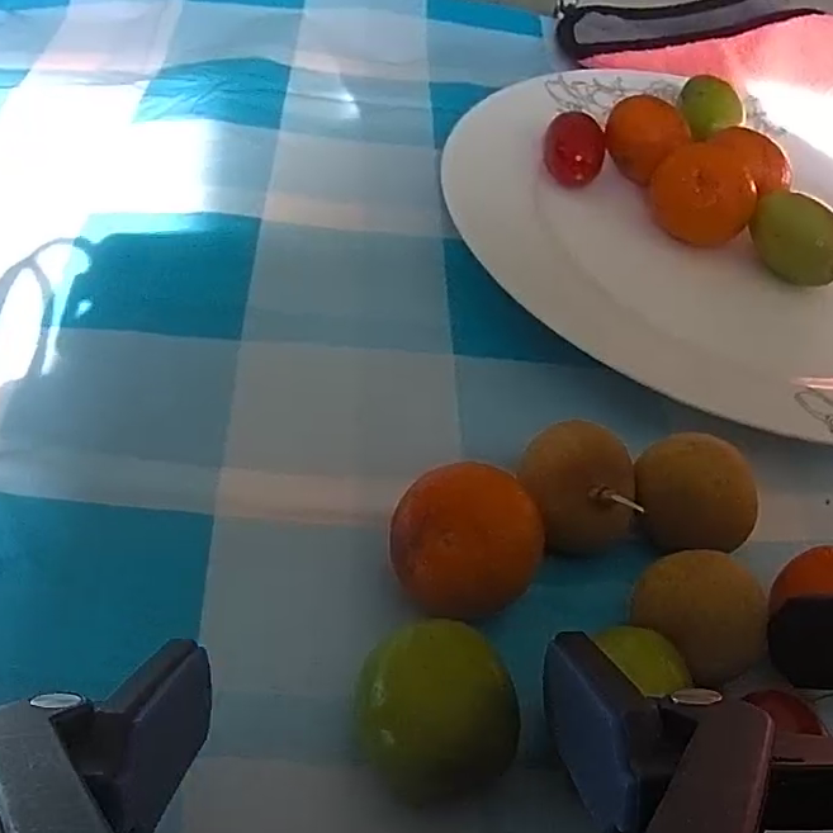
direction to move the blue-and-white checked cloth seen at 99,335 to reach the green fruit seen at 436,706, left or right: right
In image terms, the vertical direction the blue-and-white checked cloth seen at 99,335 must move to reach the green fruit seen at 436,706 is down.
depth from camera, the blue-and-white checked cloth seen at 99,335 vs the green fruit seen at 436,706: farther
